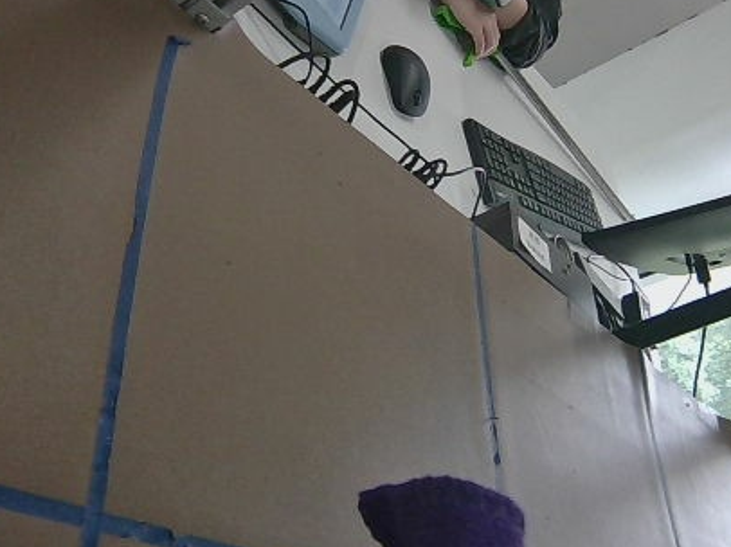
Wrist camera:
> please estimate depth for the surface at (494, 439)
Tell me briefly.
The surface at (494, 439) is at a depth of 775 millimeters.
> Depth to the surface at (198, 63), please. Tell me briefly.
The surface at (198, 63) is at a depth of 628 millimeters.
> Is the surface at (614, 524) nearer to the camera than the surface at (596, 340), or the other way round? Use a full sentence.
Between the surface at (614, 524) and the surface at (596, 340), the nearer to the camera turns out to be the surface at (614, 524).
